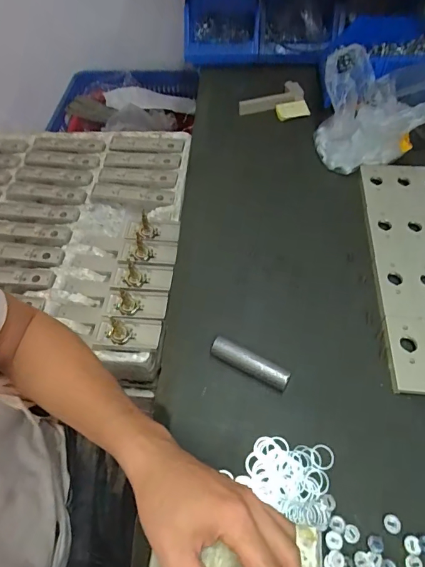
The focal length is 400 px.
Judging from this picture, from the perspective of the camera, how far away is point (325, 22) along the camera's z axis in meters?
0.83

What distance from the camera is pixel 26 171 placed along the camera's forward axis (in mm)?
788

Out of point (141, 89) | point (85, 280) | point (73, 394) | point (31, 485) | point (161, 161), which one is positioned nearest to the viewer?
point (73, 394)

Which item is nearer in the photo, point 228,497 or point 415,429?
point 228,497

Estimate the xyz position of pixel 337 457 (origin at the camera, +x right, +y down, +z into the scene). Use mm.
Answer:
(129, 180, 421)

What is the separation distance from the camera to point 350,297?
0.53 m

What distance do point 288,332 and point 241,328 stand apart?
63mm

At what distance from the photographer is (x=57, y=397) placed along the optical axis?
40.5 centimetres

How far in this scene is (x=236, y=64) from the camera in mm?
809

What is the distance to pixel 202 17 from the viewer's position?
33.77 inches

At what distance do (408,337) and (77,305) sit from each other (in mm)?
474

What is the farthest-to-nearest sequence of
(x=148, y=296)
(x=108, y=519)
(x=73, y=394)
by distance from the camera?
(x=148, y=296) → (x=108, y=519) → (x=73, y=394)

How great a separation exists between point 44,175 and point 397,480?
0.75m

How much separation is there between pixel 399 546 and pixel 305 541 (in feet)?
0.30

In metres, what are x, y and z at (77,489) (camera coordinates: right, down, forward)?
(-0.167, 0.253, 0.499)

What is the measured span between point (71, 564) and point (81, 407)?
0.21 meters

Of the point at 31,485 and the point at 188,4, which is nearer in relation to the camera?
the point at 31,485

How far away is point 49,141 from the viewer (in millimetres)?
827

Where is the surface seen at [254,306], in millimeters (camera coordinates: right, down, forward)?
(58, 31, 553)

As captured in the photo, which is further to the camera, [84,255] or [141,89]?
[141,89]

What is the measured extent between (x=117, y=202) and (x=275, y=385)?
47.6 centimetres

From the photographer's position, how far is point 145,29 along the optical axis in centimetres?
111.7

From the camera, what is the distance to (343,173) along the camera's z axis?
652 mm
